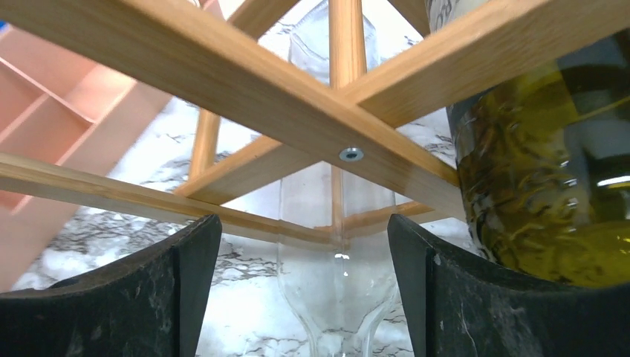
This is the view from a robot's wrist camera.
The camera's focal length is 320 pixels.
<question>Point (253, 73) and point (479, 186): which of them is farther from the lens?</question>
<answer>point (479, 186)</answer>
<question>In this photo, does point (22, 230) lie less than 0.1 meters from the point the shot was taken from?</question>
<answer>no</answer>
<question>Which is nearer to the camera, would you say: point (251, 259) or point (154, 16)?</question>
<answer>point (154, 16)</answer>
